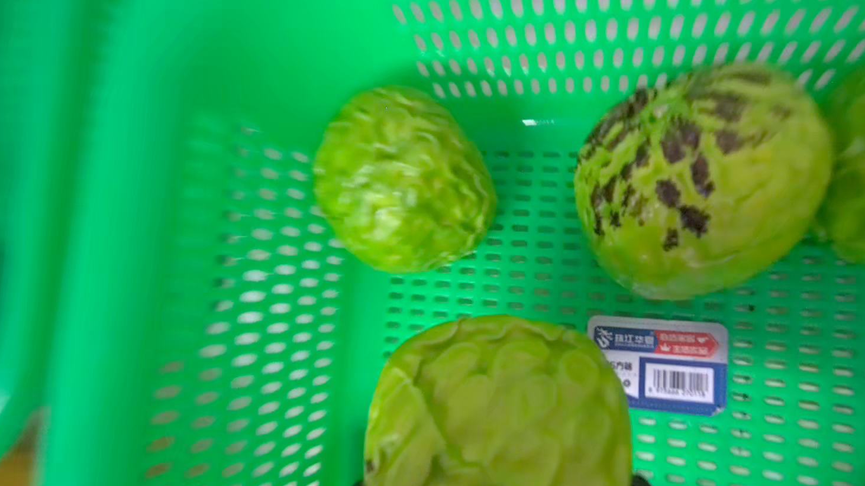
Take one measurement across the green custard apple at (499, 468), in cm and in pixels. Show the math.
Physical span ≈ 5.4 cm
Edge pixels: (365, 454), (630, 482)
Apparent span = √((630 − 365)² + (482 − 454)²) = 266 px
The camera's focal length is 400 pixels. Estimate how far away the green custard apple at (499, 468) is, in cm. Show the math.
Distance = focal length × physical span ÷ apparent span = 400 × 5.4 ÷ 266 = 8.1 cm
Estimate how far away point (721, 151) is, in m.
0.105
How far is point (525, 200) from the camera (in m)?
0.183
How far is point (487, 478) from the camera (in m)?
0.072
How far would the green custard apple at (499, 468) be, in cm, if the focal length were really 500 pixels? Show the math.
Distance = focal length × physical span ÷ apparent span = 500 × 5.4 ÷ 266 = 10.2 cm
